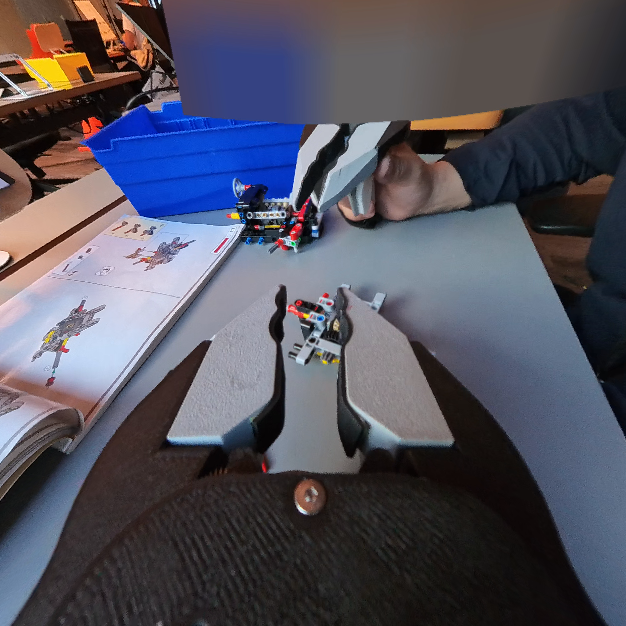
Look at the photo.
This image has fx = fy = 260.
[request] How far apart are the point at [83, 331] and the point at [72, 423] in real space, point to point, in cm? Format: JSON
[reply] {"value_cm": 9.7}
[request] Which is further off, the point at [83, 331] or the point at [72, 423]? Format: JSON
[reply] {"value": "point at [83, 331]"}
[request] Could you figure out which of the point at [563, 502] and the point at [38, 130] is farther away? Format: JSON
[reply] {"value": "point at [38, 130]"}
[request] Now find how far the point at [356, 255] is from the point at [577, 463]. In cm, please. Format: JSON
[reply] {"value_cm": 23.0}
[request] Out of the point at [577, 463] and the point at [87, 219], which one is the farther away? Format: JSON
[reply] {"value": "point at [87, 219]"}
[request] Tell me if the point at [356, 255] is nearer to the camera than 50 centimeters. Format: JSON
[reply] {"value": true}
